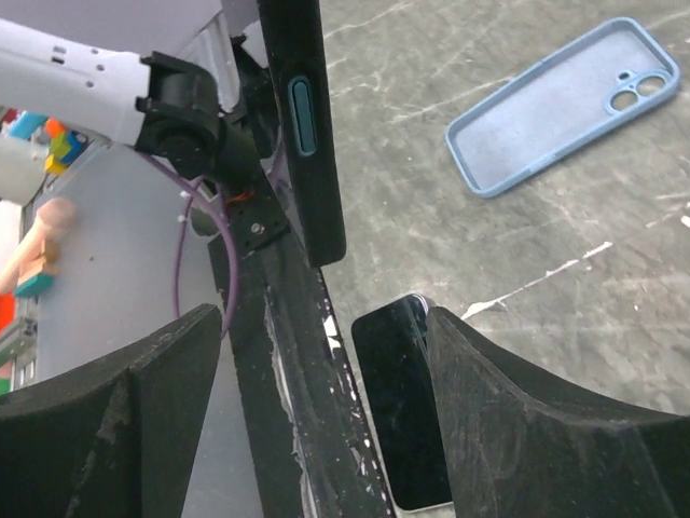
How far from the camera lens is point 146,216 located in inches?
24.33

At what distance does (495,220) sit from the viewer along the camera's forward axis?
0.352 metres

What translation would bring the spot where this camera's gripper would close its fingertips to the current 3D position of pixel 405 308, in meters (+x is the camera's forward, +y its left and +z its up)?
(0.215, -0.055, -0.020)

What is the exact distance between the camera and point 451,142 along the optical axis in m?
0.384

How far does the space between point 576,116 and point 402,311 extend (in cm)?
19.0

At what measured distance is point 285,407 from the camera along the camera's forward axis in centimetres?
40.4

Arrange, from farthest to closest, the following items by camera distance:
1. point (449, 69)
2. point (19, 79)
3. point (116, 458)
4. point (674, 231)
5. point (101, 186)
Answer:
point (101, 186) > point (449, 69) > point (19, 79) > point (674, 231) > point (116, 458)

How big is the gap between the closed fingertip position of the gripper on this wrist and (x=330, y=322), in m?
0.263

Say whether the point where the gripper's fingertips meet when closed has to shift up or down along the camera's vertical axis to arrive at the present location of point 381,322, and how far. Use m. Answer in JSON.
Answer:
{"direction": "down", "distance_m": 0.032}

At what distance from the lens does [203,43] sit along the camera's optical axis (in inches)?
25.94

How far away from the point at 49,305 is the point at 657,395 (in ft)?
2.522

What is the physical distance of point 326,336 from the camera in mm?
406

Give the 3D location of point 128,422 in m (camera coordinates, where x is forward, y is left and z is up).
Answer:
(0.085, 0.040, -0.030)

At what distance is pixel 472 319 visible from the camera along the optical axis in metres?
0.342

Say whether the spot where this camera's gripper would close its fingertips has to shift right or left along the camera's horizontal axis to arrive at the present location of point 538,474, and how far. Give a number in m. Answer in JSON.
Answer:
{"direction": "right", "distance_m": 0.034}

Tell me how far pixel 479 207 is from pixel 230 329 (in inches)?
10.53

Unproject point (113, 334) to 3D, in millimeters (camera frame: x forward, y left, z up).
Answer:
(586, 293, -95)

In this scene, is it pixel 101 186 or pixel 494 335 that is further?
pixel 101 186

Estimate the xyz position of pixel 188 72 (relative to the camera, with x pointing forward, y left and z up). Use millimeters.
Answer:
(412, 140, 166)

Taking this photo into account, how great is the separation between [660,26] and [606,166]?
108mm

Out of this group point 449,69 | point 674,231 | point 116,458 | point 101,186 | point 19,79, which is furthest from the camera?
point 101,186

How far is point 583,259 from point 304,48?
28.1 cm

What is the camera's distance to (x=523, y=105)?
362mm

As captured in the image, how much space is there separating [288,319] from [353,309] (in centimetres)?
6.9

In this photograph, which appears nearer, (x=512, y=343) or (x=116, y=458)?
(x=116, y=458)

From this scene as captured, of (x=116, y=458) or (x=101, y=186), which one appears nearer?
(x=116, y=458)

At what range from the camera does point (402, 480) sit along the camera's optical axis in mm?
331
